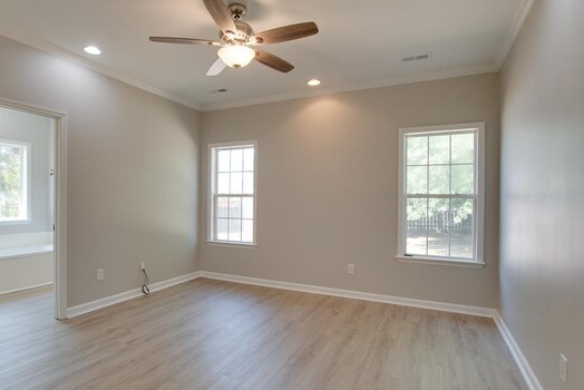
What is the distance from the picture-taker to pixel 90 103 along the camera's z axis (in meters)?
3.62

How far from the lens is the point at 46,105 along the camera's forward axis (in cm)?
315

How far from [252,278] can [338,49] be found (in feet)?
11.0

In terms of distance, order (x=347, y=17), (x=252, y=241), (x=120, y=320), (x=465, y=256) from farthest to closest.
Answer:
(x=252, y=241), (x=465, y=256), (x=120, y=320), (x=347, y=17)

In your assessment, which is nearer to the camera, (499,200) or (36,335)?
(36,335)

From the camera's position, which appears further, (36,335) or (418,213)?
(418,213)

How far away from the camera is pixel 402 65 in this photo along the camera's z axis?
12.6ft

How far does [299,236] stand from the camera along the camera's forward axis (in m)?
4.74

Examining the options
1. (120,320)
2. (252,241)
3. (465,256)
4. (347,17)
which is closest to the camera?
(347,17)

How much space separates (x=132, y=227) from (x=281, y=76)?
272 cm

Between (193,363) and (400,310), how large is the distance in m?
2.51

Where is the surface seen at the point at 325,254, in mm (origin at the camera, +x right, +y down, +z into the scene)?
(455, 824, 4577)

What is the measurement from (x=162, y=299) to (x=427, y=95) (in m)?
4.15

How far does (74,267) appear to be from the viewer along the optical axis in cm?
344

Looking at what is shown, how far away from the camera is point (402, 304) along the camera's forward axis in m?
4.17

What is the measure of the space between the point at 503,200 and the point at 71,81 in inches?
185

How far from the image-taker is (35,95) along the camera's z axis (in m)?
3.06

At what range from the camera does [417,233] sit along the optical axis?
4185 mm

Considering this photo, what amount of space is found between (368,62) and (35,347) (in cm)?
428

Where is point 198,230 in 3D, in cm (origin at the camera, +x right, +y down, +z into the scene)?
(-156, 59, 538)

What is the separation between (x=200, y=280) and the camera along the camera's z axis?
202 inches

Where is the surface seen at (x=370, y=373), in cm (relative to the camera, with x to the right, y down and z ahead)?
(59, 135, 252)

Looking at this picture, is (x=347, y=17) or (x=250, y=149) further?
(x=250, y=149)
